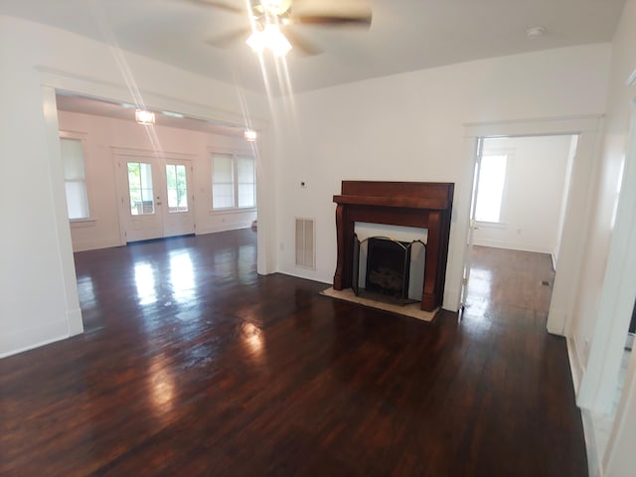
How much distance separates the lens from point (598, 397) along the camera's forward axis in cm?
205

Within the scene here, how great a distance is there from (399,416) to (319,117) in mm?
3810

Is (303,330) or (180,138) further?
(180,138)

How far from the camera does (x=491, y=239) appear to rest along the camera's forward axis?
7.57m

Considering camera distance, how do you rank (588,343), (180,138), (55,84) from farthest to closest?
(180,138), (55,84), (588,343)

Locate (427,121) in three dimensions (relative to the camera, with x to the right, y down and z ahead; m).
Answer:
(1.29, -1.37, 3.65)

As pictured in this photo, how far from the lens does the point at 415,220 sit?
12.3 ft

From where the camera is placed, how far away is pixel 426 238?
3.76m

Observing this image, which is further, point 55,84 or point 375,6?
point 55,84

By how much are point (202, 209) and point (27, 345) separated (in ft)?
20.2

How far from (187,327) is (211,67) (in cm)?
291

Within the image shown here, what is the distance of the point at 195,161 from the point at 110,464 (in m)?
7.72

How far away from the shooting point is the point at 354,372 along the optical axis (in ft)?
8.27

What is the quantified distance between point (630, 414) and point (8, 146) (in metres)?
4.31

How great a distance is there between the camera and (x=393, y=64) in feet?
11.1

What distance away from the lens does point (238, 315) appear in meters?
3.54

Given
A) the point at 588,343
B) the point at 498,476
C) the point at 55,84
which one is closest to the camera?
the point at 498,476

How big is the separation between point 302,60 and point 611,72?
9.22 feet

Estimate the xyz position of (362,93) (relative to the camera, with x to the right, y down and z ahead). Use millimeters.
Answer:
(576, -1883, 4039)

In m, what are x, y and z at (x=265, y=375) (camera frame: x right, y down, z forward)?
(-0.41, 1.08, 2.45)

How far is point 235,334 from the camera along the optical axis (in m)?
3.09

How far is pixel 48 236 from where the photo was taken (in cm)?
282

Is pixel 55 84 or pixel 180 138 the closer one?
pixel 55 84
